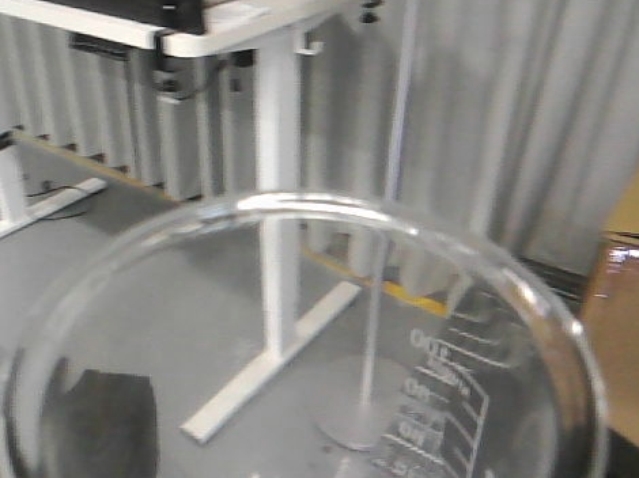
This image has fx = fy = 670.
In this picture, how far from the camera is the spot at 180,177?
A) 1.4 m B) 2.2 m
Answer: B
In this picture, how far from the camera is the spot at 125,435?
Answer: 0.1 m
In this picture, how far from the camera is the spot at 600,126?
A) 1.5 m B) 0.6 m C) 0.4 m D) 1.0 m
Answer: A
